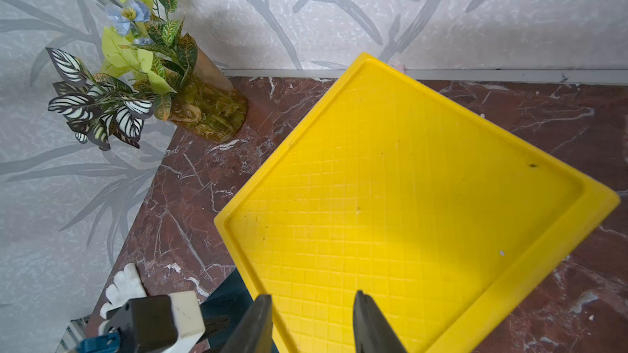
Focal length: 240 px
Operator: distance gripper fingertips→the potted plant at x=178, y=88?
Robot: Approximately 44.3 centimeters.
